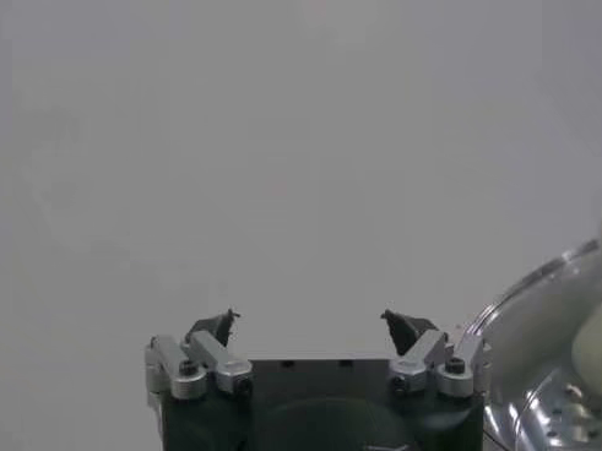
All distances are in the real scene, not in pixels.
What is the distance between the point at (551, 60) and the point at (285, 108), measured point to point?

about 39.4 cm

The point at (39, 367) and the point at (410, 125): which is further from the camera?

the point at (410, 125)

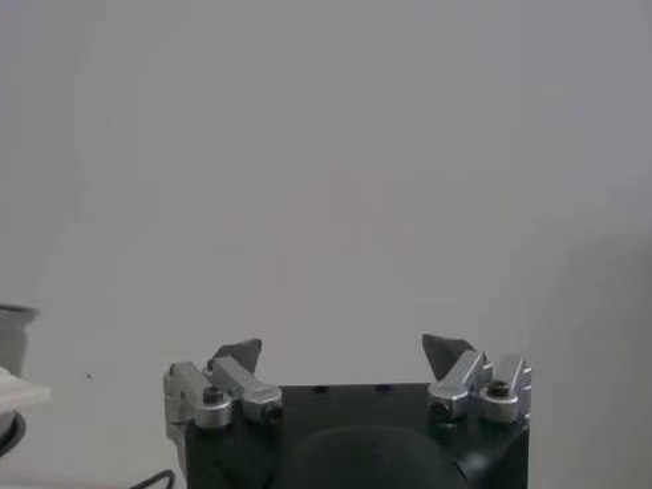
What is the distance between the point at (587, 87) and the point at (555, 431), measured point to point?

about 45.8 cm

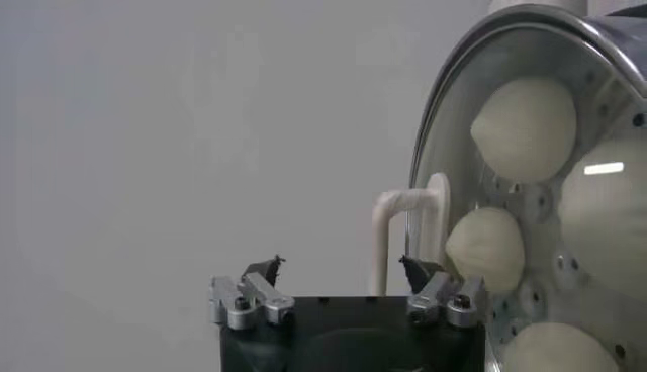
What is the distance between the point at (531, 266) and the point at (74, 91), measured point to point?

about 69.8 cm

